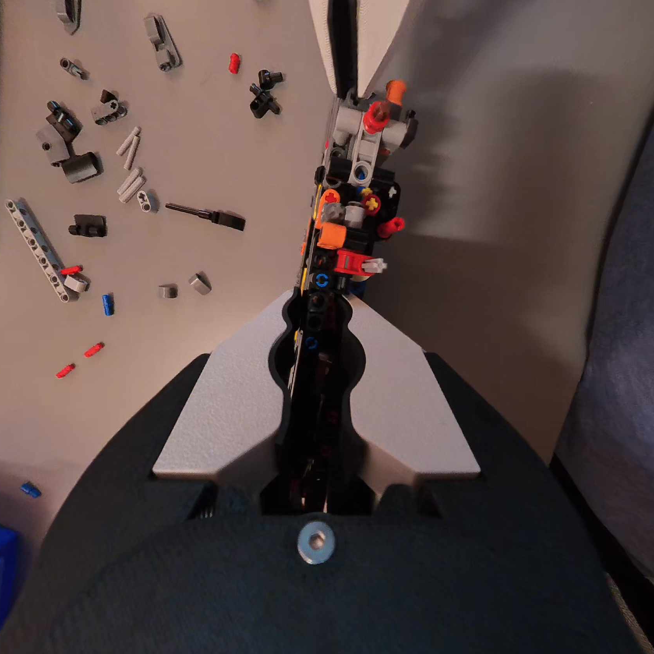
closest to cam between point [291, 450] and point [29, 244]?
Point [291, 450]
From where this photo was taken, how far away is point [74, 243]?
9.2 in
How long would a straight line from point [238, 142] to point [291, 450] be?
8.0 in
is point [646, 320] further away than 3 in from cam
Yes
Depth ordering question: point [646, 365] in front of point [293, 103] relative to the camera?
Yes
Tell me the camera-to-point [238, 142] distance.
8.4 in
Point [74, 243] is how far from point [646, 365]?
14.5 in
